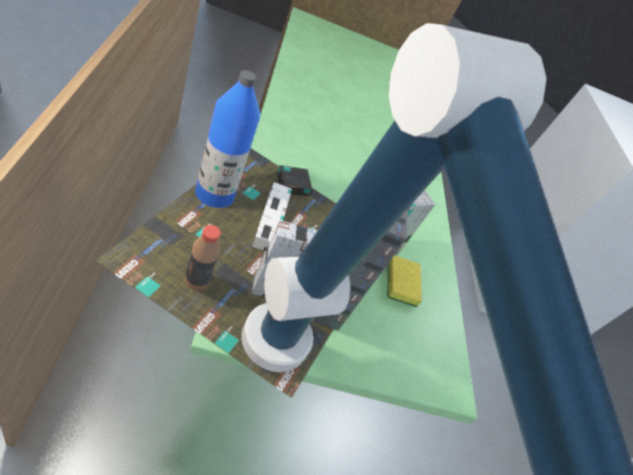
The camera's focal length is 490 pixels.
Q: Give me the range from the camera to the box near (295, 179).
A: 119.8 cm
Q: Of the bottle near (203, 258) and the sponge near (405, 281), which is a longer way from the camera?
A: The sponge
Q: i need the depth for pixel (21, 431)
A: 130.7 cm
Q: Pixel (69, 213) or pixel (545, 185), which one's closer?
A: Pixel (69, 213)
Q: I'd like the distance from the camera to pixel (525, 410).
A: 39.9 cm
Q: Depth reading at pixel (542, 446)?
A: 38.7 cm
